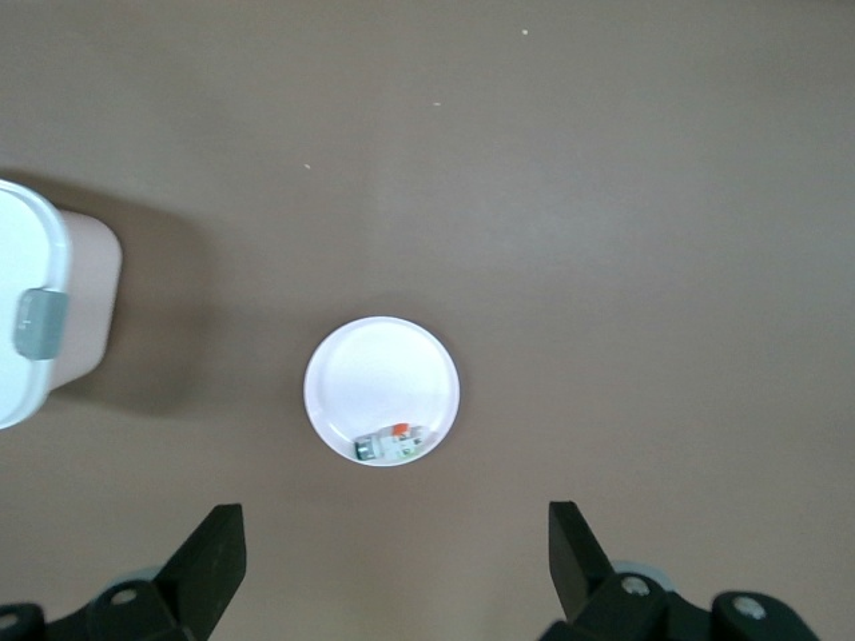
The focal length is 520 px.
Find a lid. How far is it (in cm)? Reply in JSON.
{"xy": [34, 239], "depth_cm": 46.3}
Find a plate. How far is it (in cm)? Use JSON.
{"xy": [381, 387], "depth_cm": 62.8}
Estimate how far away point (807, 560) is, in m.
0.664
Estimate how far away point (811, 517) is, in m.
0.656
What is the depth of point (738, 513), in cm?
65.6
